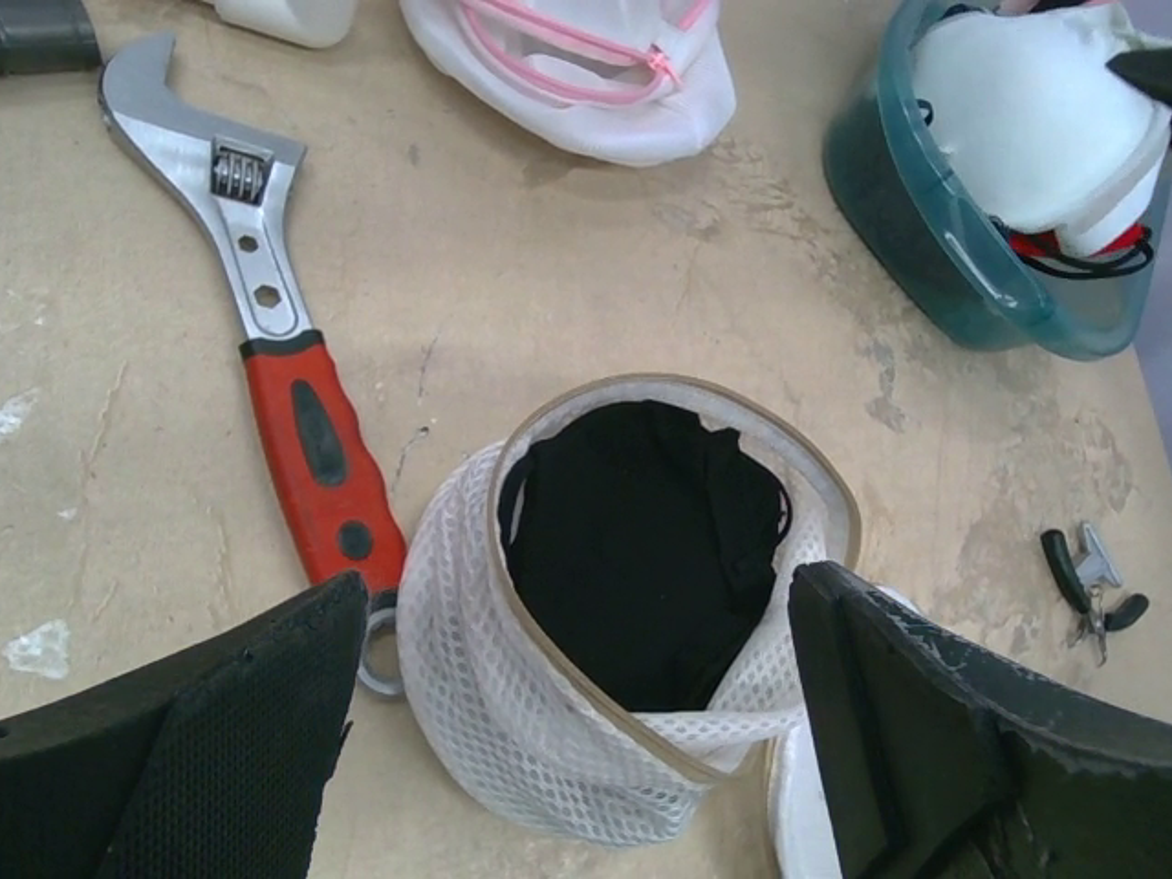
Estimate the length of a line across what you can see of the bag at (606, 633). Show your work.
Actual size ≈ 16.5 cm
Edges: (540, 830), (692, 379)
Size in the image = sqrt((692 - 540)^2 + (830 - 379)^2) = 476 px
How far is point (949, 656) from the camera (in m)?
0.099
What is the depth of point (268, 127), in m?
0.310
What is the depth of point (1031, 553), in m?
0.520
